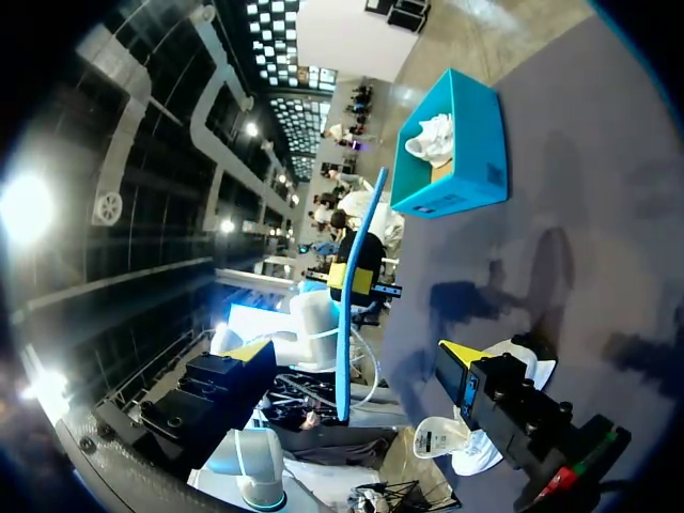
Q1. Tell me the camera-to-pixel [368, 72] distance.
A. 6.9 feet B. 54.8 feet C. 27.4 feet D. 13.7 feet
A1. D

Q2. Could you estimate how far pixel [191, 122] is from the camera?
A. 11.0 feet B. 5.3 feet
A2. A

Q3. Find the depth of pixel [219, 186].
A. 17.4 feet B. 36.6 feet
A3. A

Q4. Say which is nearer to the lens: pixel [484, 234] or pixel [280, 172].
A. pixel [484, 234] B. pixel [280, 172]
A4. A

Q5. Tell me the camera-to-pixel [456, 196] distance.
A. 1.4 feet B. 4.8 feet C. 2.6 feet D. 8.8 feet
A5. A

